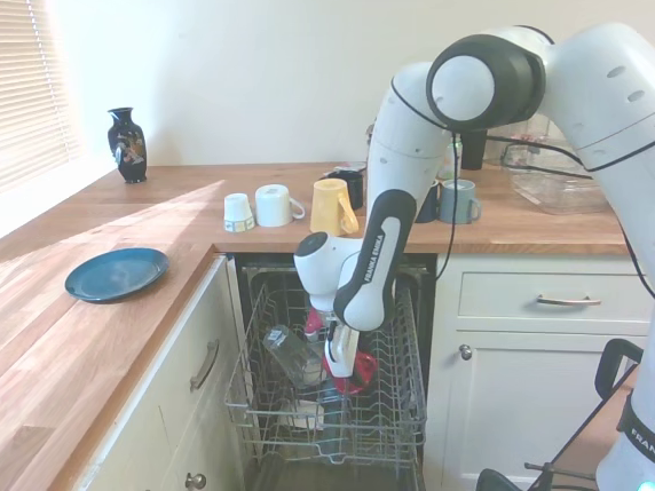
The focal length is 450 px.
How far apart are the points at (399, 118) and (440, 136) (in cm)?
6.2
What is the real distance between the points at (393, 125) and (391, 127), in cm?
0.5
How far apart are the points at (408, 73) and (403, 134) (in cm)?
7.9
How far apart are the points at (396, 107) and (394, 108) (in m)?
0.004
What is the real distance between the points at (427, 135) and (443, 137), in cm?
2.7
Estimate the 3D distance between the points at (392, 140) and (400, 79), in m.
0.08
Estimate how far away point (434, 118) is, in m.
0.60
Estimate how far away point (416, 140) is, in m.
0.61
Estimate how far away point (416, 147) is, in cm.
61.9
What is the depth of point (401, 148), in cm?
62.5
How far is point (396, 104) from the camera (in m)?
0.61
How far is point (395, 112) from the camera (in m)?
0.61
